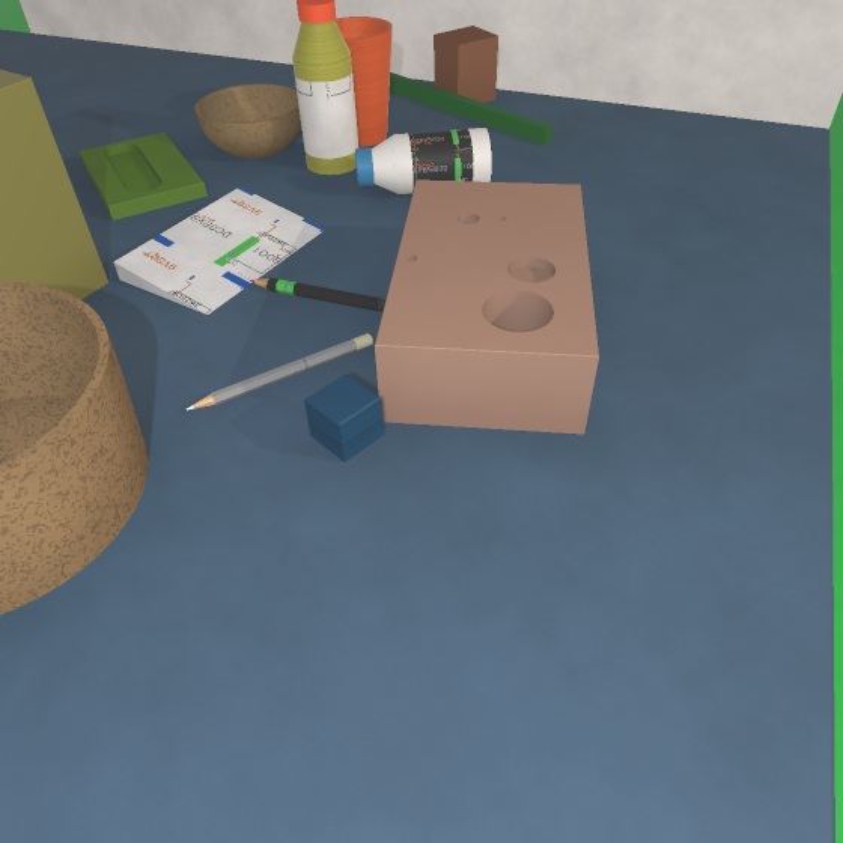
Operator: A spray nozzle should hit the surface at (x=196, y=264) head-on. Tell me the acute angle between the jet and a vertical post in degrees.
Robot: 10°
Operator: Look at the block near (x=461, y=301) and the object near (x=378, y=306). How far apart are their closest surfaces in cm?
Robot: 0.6 cm
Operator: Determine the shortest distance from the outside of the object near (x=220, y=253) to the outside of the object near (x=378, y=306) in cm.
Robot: 0.5 cm
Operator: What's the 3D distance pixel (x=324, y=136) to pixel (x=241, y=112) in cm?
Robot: 13.8 cm
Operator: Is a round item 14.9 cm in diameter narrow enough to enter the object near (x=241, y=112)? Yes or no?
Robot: No
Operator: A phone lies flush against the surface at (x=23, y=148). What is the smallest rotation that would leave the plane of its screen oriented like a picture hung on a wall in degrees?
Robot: 0°
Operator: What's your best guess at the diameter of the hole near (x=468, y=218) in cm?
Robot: 1.4 cm
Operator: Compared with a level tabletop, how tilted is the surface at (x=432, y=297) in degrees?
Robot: 0°
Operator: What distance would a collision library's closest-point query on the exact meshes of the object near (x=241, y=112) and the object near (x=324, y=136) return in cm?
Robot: 1.3 cm
